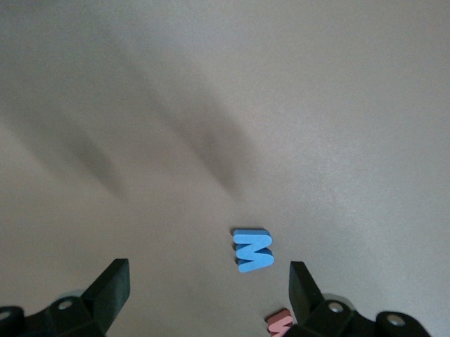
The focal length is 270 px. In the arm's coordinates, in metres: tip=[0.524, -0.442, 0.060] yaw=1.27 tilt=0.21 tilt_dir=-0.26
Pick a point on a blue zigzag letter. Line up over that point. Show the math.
Blue zigzag letter: at (254, 255)
Where the gripper would land: (214, 222)
Gap right in the picture ≈ 0.033 m
Gap up in the picture ≈ -0.029 m
Picture right, in the arm's axes = (cos(yaw), sin(yaw)) = (cos(1.27), sin(1.27)) = (0.296, 0.955)
Picture up, in the arm's axes = (-sin(yaw), cos(yaw)) = (-0.955, 0.296)
Move = gap right × picture right + gap up × picture up = 0.033 × (0.296, 0.955) + (-0.029) × (-0.955, 0.296) = (0.037, 0.023) m
New position = tip + move = (0.524, -0.442) + (0.037, 0.023) = (0.561, -0.419) m
Distance to move = √(0.037² + 0.023²) = 0.044 m
Lined up before the move (within 0.02 m)? 0.044 ≥ 0.02, so no
